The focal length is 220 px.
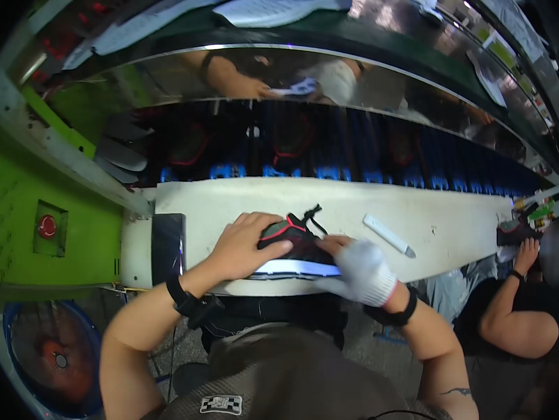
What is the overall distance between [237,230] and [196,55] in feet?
1.42

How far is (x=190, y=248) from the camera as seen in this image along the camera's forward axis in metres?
0.41

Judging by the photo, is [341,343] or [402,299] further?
[341,343]

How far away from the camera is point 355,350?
1114mm

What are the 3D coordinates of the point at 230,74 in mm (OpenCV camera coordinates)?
(-117, -306, 411)

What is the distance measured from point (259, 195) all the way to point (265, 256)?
169 millimetres

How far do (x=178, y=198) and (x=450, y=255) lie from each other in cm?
74.2

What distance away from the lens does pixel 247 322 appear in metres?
0.48

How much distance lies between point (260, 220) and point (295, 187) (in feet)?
0.48

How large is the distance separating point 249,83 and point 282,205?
0.29 metres

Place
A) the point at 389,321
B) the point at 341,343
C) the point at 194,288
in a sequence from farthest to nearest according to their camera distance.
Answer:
the point at 341,343 > the point at 389,321 > the point at 194,288

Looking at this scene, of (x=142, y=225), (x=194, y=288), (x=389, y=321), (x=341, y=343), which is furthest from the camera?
(x=341, y=343)

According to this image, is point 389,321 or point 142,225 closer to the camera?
point 389,321

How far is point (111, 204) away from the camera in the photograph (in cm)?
41.4

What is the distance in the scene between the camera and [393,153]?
0.52m

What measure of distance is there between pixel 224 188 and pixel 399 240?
1.382 feet

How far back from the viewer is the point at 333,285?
32.3 centimetres

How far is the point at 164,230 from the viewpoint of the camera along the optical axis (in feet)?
2.15

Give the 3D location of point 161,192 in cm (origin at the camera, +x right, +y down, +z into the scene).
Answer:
(-27.0, -3.9, 43.7)

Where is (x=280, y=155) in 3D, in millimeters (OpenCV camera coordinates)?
(1, -123, 474)

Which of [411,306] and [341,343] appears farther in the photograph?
[341,343]

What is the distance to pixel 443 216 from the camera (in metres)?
0.51

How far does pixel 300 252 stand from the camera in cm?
35.1
